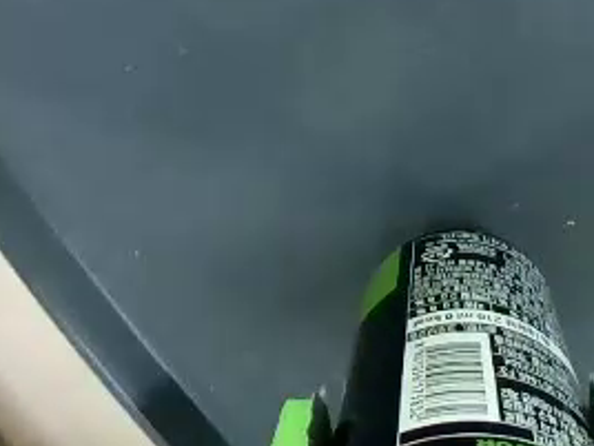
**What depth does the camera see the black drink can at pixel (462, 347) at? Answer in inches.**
Approx. 5.3 in

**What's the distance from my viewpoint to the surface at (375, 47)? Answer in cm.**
Approx. 21.3 cm

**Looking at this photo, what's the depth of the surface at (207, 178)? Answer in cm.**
Approx. 23.1 cm

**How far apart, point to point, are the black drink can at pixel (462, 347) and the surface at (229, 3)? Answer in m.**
Approx. 0.126 m

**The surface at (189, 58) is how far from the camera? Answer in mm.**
Approx. 223 mm

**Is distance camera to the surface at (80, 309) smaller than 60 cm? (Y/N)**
Y

